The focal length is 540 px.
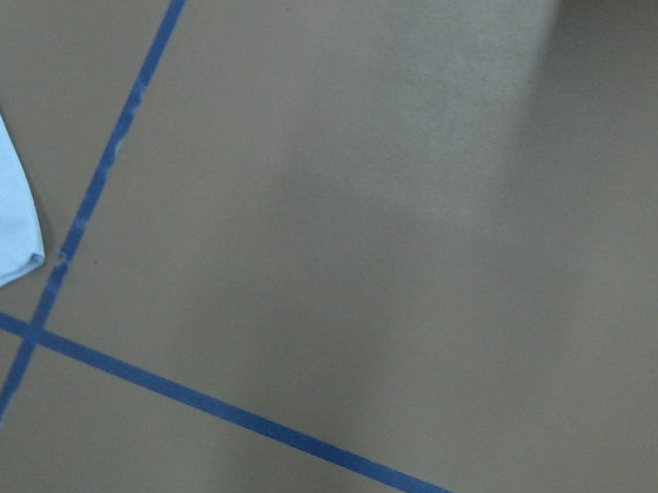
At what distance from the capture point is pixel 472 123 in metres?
0.358

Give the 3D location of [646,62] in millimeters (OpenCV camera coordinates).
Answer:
(211, -122, 357)

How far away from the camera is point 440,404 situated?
0.336 m

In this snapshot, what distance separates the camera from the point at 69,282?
35.6 centimetres

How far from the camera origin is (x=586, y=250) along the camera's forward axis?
34.4 cm

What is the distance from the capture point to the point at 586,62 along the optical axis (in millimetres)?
360

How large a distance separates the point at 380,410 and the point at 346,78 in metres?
0.218

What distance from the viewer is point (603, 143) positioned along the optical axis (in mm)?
352

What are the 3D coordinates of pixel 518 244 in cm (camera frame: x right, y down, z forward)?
(12.1, -0.1, 34.6)

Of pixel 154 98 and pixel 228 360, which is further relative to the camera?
pixel 154 98

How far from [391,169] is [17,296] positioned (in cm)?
26.0

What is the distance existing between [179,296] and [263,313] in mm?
56

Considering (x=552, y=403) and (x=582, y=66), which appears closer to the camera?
(x=552, y=403)

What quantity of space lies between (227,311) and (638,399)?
0.847 feet

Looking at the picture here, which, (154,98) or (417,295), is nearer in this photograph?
(417,295)

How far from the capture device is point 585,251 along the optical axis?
0.344m

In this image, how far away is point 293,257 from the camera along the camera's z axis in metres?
0.352

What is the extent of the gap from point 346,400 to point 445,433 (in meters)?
0.064

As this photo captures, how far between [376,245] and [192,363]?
0.139 m

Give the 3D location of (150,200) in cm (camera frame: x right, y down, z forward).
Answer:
(-11.8, -3.1, 36.1)

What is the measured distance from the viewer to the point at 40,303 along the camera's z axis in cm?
35.6
